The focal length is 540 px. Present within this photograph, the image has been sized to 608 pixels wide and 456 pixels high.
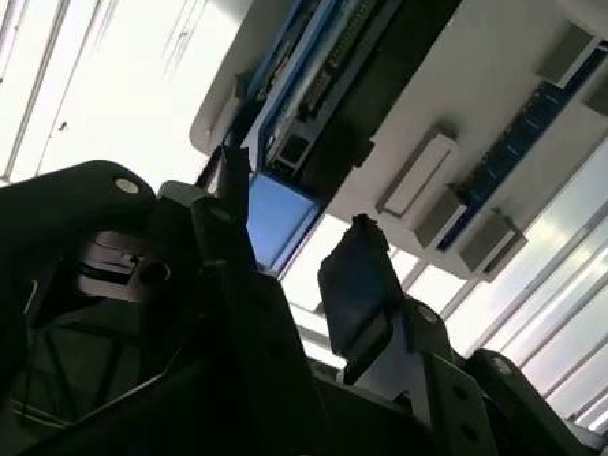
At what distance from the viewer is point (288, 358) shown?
7.9 centimetres

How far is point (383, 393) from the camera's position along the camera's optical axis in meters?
0.109

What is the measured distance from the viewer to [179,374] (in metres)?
0.078

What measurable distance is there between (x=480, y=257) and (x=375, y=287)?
222 mm

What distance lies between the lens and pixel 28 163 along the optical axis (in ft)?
1.004

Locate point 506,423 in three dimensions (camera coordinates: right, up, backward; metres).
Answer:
(0.039, -0.038, -0.106)

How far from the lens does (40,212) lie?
0.084 m

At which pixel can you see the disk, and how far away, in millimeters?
(369,41), 142 millimeters

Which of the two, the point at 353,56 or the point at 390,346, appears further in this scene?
the point at 353,56

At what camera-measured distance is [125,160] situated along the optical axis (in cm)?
31.2

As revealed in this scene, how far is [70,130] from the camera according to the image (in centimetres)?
30.0

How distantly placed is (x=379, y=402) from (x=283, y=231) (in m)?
0.075

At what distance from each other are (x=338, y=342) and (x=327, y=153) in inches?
2.09

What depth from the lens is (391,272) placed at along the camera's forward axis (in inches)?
5.30

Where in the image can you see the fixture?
[533, 2]

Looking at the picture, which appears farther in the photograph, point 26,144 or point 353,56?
point 26,144

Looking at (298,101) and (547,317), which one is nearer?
(298,101)

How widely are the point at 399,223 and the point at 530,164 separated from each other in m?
0.083

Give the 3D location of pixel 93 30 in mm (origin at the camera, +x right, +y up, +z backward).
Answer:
(-110, 103, -277)
